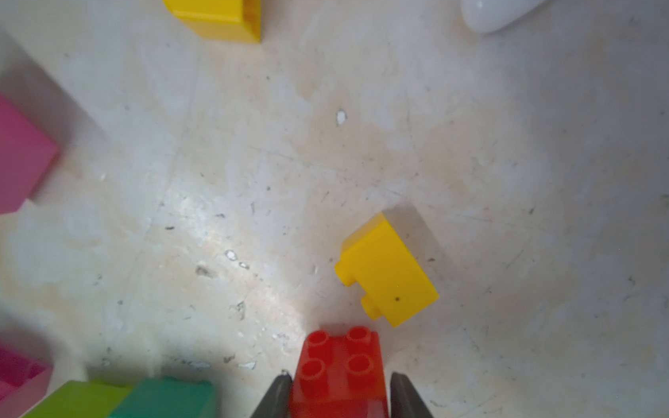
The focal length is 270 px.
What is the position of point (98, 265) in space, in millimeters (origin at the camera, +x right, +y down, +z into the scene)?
(-97, 22, 112)

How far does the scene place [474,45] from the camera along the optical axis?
8.8 centimetres

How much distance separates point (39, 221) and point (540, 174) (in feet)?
0.630

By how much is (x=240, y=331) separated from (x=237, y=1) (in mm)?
109

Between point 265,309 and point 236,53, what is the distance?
89 mm

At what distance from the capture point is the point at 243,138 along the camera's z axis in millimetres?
99

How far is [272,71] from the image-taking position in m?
0.094

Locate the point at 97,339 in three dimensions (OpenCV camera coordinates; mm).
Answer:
(-106, 55, 119)

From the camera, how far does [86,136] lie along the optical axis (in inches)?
4.06

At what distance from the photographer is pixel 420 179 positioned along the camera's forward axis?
97 millimetres

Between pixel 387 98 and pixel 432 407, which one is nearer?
pixel 387 98

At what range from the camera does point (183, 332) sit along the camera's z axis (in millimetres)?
116

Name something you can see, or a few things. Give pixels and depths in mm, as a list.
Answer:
- bench (546, 182): 94 mm
- yellow brick (387, 272): 89 mm
- red square brick (339, 388): 81 mm

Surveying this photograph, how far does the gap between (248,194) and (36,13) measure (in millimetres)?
86

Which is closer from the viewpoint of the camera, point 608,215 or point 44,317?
point 608,215

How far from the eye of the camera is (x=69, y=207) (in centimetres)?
10.9

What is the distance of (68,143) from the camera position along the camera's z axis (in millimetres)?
104
